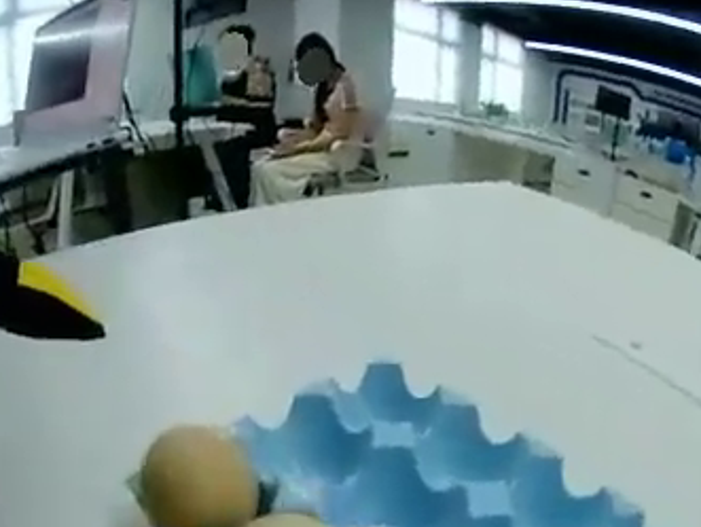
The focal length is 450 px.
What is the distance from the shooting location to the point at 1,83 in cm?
284.6

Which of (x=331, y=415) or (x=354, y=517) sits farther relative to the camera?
(x=331, y=415)

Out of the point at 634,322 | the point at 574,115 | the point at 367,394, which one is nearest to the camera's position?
the point at 367,394

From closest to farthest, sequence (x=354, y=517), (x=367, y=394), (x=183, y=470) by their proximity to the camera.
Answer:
(x=183, y=470), (x=354, y=517), (x=367, y=394)

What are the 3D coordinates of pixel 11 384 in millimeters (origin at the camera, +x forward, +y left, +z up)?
(219, 219, -70)

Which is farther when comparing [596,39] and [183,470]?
[596,39]

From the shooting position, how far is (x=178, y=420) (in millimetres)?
213

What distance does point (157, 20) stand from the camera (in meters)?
3.661

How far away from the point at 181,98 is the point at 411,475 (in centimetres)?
172.7

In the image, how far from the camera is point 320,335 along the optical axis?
30.8 cm

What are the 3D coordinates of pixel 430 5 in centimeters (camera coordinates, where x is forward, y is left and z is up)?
(504.4, -113.7, 339.9)

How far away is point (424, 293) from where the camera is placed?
1.283 feet

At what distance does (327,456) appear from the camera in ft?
0.585

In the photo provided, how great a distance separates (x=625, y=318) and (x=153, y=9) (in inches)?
183.58

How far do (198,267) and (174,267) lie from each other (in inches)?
0.91

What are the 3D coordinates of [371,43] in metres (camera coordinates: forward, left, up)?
(3.998, -0.269, 2.177)

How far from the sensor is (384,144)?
136.31 inches

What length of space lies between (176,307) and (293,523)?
260 mm

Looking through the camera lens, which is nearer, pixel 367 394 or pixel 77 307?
pixel 77 307

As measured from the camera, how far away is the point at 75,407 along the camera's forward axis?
0.210 m

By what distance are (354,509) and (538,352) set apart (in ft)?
0.715

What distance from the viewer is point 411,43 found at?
5.072 metres

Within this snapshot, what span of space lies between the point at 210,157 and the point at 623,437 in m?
2.038
